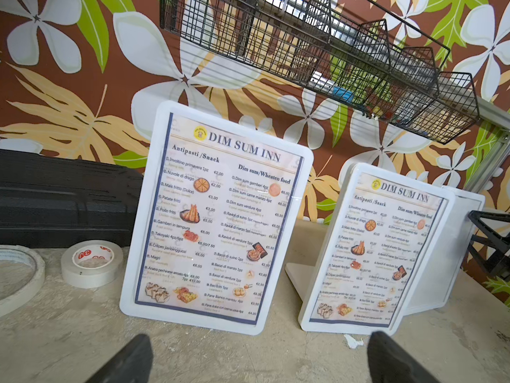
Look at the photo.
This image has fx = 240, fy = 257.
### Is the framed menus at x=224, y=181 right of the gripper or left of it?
left

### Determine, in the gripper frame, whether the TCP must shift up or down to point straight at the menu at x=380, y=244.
down

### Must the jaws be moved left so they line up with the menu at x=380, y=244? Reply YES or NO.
NO

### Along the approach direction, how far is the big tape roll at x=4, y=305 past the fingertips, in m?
around 0.102 m

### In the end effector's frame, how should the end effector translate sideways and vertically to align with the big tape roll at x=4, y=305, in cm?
left: 24.6 cm; down: 9.0 cm

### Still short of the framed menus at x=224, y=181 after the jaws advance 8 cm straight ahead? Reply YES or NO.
YES

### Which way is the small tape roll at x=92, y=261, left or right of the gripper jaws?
left

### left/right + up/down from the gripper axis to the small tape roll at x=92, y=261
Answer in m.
left: 0.218 m; down: 0.104 m

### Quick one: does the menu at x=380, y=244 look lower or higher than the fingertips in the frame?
higher

